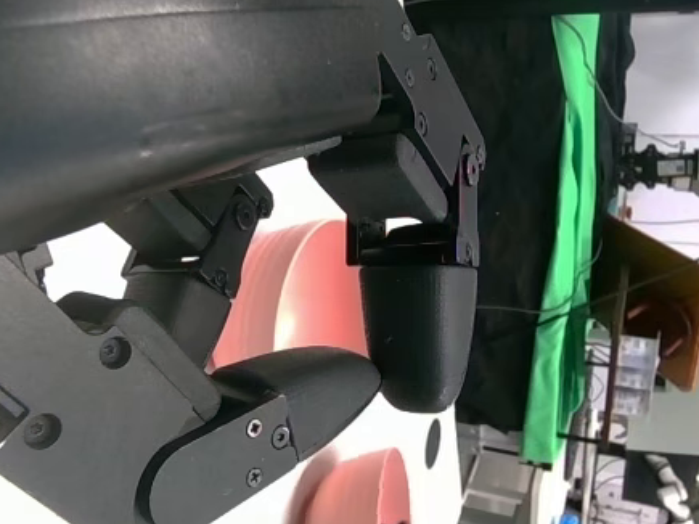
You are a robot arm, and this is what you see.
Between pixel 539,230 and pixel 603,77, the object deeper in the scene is pixel 603,77.
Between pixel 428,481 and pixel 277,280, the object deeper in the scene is pixel 428,481.
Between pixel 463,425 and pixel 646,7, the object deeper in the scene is pixel 463,425.
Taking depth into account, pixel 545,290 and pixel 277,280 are 0.772 m apart.
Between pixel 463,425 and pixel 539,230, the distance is 0.420 m.
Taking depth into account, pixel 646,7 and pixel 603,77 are 0.424 m apart.
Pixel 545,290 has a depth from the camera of 1.007 m.
